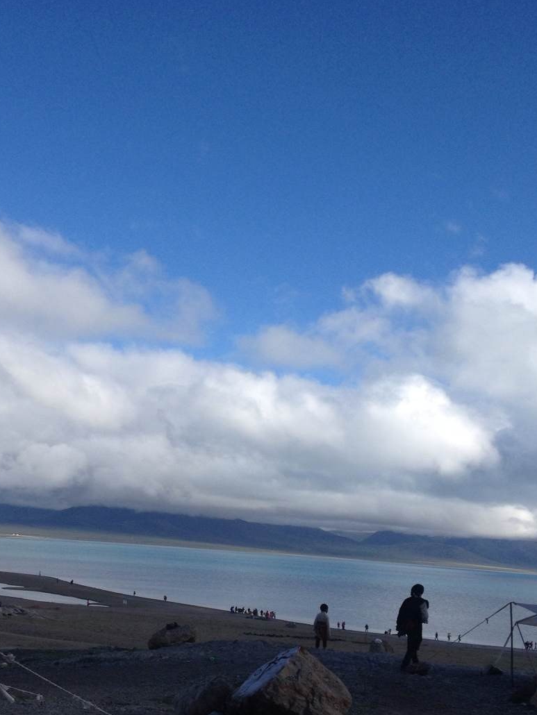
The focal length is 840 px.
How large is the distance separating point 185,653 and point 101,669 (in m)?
2.36

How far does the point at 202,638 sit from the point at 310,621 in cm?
2491

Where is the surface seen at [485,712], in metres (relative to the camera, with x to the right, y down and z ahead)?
(4.10, 6.75, 15.67)

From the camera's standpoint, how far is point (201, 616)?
48476 mm

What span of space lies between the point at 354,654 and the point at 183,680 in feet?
17.9

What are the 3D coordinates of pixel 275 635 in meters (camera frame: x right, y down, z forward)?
(0.31, 12.26, 36.04)

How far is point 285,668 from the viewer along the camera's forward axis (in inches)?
486

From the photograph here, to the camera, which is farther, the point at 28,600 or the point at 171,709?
the point at 28,600

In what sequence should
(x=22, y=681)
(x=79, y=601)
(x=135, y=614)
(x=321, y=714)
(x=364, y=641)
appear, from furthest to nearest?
(x=79, y=601), (x=135, y=614), (x=364, y=641), (x=22, y=681), (x=321, y=714)

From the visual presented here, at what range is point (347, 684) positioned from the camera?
56.0ft

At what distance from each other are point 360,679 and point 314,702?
5.98 metres

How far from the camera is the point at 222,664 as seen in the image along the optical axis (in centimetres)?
1895

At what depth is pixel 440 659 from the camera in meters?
32.4

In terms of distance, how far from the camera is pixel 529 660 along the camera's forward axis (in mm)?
32752

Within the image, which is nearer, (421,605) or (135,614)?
(421,605)

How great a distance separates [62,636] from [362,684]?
1842 cm

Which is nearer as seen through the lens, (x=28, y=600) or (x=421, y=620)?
(x=421, y=620)

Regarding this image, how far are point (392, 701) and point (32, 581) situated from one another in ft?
198

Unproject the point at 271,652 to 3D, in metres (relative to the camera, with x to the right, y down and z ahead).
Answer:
(0.07, 7.28, 20.17)

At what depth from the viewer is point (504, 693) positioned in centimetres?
1772

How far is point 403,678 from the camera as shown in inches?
723

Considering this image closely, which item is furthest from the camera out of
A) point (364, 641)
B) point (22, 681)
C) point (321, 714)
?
point (364, 641)

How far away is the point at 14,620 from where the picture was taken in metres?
36.0
